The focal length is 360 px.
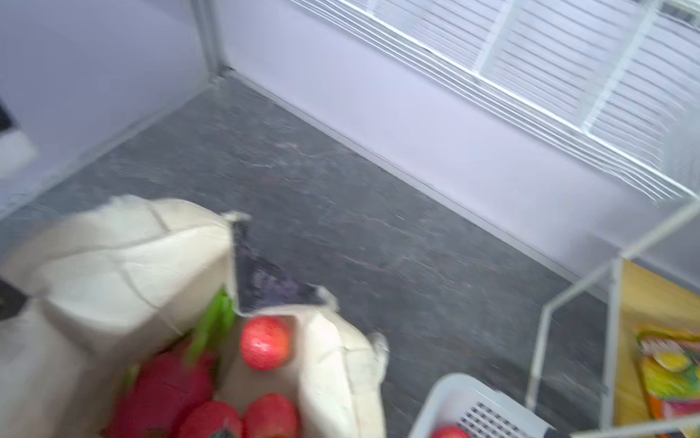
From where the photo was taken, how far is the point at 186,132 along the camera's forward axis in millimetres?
679

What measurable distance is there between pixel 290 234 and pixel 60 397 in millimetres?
326

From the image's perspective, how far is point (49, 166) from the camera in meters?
0.646

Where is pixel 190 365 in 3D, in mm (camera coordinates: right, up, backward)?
(-162, -143, -381)

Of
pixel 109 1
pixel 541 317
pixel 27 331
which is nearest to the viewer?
pixel 27 331

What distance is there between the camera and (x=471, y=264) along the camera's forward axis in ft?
1.877

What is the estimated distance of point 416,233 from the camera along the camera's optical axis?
599 mm

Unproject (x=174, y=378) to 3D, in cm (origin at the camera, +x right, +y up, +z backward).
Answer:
(-17.3, -15.1, -36.9)

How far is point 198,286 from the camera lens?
1.256 feet

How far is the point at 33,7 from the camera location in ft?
1.774

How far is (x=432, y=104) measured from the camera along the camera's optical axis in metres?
0.577

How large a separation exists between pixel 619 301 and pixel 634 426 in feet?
0.454

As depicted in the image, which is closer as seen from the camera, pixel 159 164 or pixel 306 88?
pixel 159 164

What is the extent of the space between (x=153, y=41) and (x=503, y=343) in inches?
29.91

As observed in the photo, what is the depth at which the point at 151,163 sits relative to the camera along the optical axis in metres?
0.633

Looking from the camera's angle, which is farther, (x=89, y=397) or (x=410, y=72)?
(x=410, y=72)

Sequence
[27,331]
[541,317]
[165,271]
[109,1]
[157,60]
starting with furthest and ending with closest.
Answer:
[157,60]
[109,1]
[541,317]
[165,271]
[27,331]

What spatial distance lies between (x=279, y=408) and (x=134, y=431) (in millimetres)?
129

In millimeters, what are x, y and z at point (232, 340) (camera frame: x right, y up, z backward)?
(-144, -144, -459)

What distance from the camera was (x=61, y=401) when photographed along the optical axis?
30.6 centimetres

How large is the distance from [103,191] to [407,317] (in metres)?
0.495

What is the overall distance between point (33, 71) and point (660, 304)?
0.871 meters

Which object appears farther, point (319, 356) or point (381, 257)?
point (381, 257)
